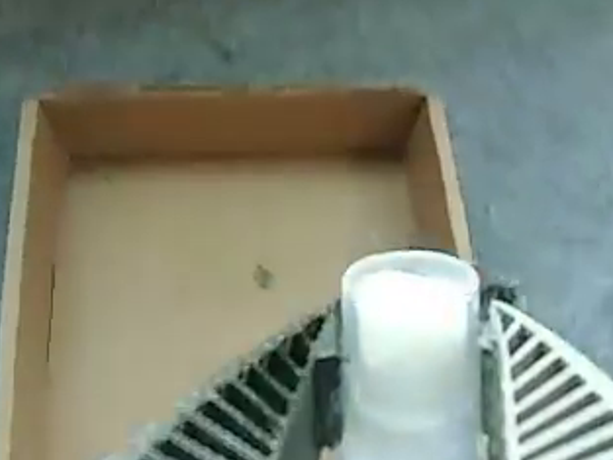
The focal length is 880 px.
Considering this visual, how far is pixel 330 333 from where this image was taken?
0.132 metres

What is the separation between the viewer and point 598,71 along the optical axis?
40.6 centimetres

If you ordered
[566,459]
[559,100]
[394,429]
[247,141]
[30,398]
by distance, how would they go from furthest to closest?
1. [559,100]
2. [247,141]
3. [30,398]
4. [394,429]
5. [566,459]

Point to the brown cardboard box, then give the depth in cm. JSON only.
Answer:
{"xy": [232, 120], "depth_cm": 34.4}

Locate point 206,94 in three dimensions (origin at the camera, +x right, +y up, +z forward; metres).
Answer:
(-0.037, 0.050, 0.331)

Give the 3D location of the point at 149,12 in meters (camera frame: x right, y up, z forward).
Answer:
(-0.070, 0.098, 0.402)

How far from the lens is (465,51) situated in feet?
1.330

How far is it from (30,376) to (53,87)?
13.7cm

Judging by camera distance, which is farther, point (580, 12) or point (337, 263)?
point (580, 12)

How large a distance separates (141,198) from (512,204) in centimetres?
15.1

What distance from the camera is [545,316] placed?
1.121 ft

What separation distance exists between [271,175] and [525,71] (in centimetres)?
13.3

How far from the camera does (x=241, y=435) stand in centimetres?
10.9

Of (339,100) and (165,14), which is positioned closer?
(339,100)

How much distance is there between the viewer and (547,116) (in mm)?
390

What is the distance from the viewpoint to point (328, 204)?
1.173 feet

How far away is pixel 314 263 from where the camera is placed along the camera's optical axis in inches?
13.59
